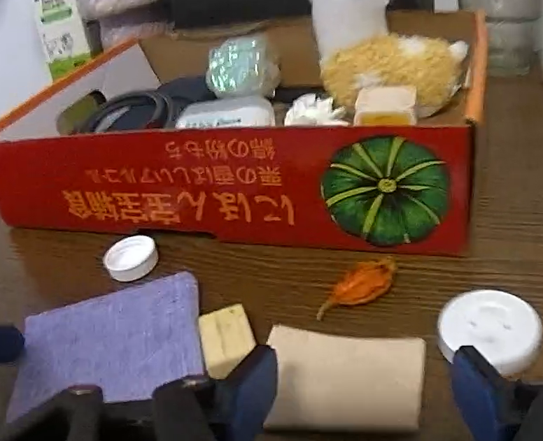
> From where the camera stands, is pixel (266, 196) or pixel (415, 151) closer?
Pixel (415, 151) sits closer.
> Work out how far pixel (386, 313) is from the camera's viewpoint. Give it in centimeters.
Approximately 21.2 centimeters.
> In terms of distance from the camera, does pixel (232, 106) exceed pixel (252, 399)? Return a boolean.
True
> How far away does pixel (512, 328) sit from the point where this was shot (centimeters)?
Depth: 17.8 centimeters.
